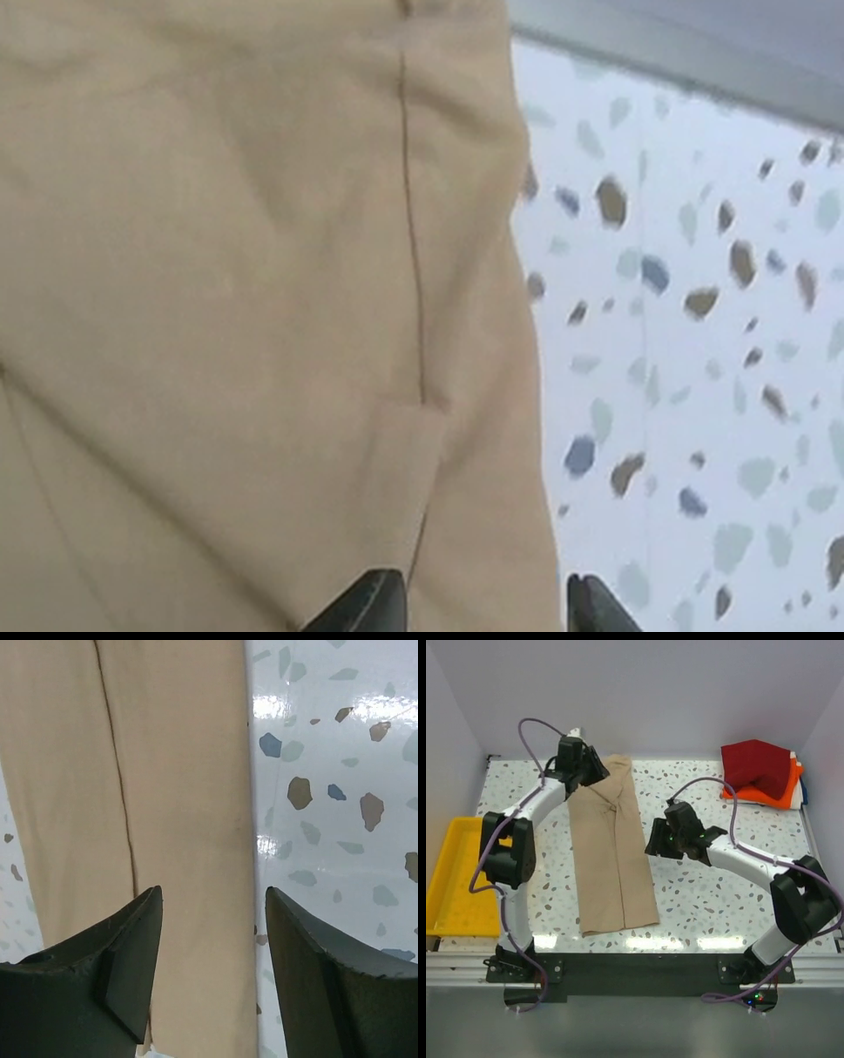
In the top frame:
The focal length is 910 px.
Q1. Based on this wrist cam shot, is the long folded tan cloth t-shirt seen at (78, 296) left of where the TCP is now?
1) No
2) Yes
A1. 2

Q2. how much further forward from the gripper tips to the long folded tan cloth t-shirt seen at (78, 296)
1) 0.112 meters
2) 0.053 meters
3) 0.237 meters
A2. 1

